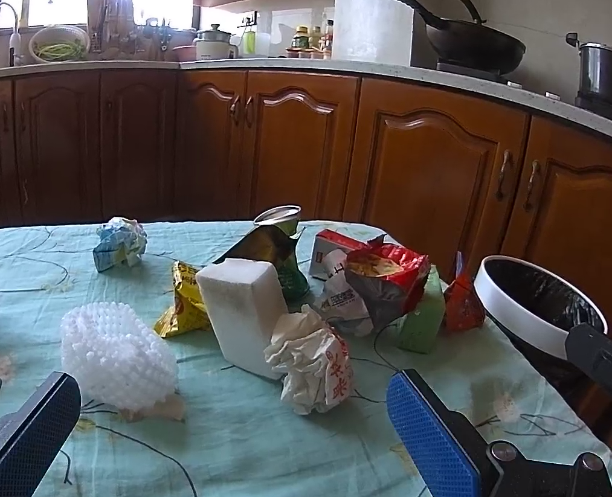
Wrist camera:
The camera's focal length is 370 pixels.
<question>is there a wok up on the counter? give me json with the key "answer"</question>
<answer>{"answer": "yes"}</answer>
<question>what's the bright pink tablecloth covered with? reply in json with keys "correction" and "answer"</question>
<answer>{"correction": "the tablecloth is light blue-green, not bright pink", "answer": "wrappers, crumpled paper and other packaging"}</answer>
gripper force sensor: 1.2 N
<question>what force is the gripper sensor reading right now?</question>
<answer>1.2 N</answer>
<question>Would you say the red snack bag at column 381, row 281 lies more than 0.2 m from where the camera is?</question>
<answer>Yes.</answer>
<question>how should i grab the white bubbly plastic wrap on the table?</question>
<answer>pinch it gently, it squashes easily</answer>
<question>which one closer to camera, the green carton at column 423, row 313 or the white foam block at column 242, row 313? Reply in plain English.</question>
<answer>The white foam block is closer to the camera.</answer>
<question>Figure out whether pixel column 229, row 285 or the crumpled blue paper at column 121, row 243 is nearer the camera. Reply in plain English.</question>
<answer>It's pixel column 229, row 285.</answer>
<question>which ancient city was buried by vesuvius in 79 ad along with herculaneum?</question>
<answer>pompeii</answer>
